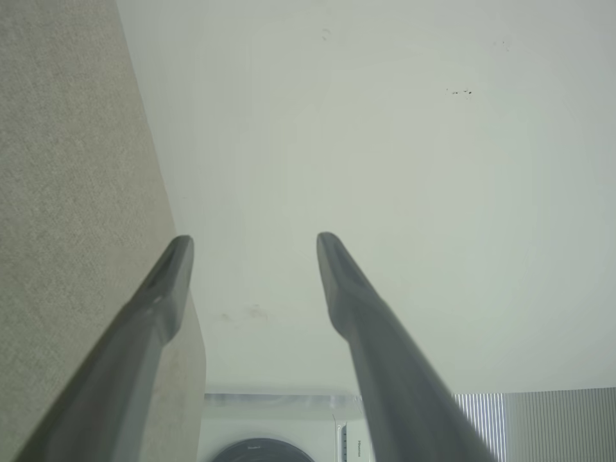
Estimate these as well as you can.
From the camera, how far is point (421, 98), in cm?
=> It's about 59.3cm away.
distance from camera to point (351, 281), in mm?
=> Somewhere near 87mm.
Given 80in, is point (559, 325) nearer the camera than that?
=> yes
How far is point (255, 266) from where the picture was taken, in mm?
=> Depth: 797mm.
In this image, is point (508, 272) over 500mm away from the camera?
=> yes
